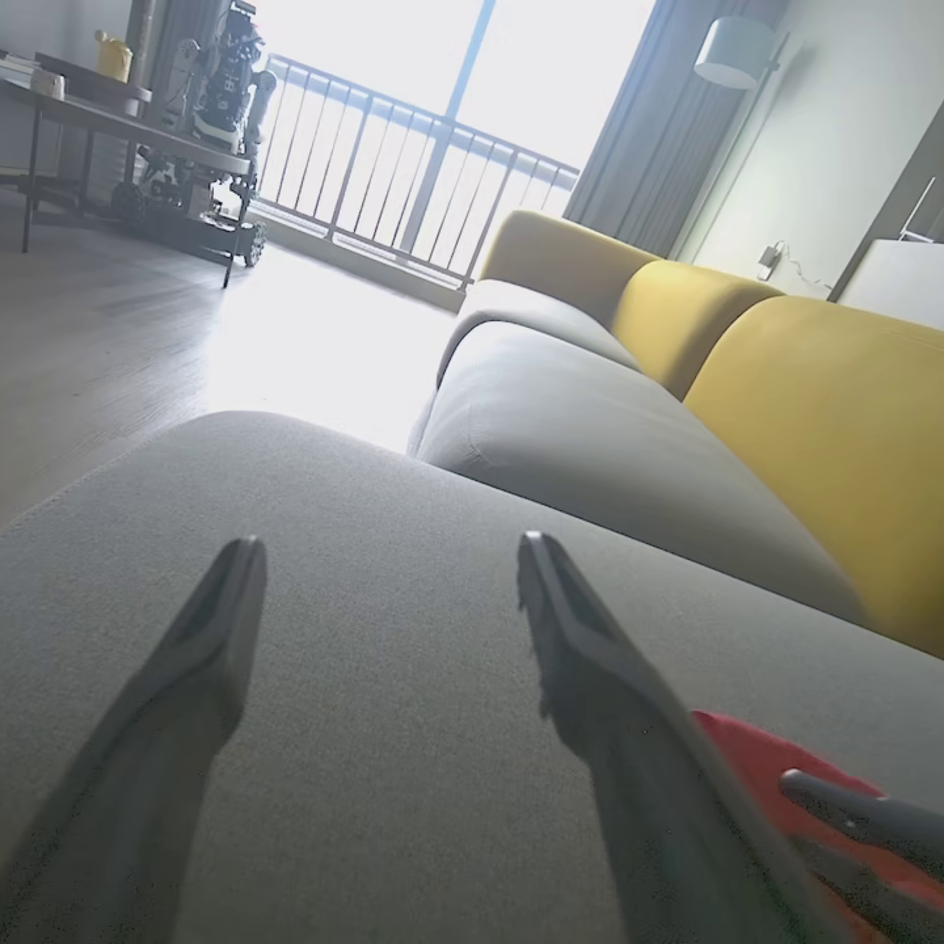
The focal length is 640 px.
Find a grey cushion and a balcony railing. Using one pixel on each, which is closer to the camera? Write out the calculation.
Grey cushion: at (401, 814), depth ~ 25.1 cm
Balcony railing: at (383, 175), depth ~ 355.7 cm
Compare the depths: 25.1 < 355.7
Closer to the camera: grey cushion
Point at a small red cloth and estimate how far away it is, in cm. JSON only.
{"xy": [762, 755], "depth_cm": 24.8}
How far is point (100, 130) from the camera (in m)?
2.008
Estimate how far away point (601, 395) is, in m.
1.132
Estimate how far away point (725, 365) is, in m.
1.483
